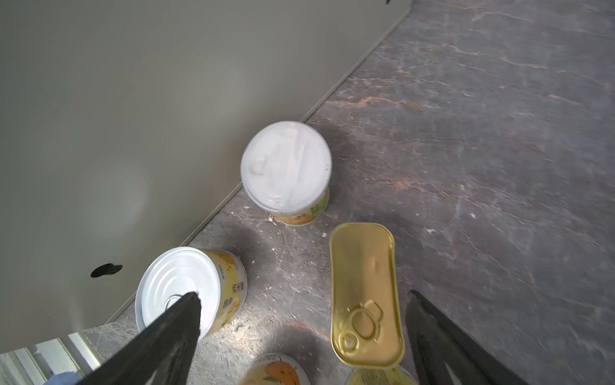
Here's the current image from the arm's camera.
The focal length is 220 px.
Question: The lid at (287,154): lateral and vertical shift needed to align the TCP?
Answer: You'd go 11 millimeters left and 27 millimeters up.

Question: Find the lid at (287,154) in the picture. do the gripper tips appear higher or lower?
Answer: In the picture, the gripper tips appear lower than the lid at (287,154).

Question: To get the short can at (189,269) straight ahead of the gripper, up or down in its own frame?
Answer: It's down.

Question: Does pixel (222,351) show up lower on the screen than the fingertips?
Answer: Yes.

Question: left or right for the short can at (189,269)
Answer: Left!

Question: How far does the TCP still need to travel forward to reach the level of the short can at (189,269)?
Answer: 74 millimeters more.

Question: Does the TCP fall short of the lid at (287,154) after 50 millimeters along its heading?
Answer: Yes.

